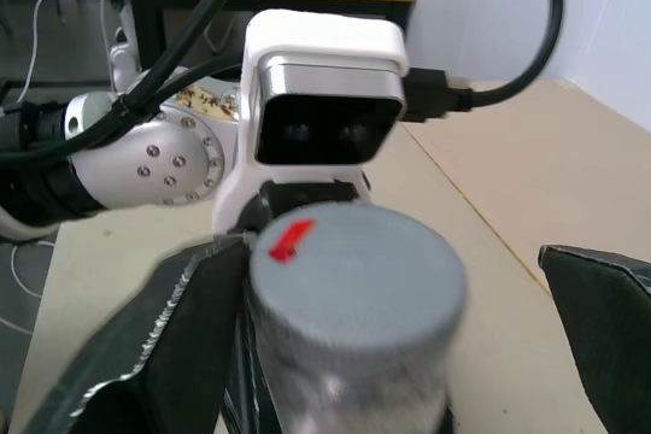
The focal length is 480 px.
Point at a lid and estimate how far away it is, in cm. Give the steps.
Location: (357, 270)
Edges: (252, 285), (464, 285)
Size in pixels = 464 − 252 = 212 px
True size ≈ 4.3 cm
Depth = focal length × true size ÷ size in pixels = 480 × 4.3 ÷ 212 = 9.7 cm
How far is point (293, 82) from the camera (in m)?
0.128
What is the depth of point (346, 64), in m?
0.133
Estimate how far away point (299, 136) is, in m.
0.146
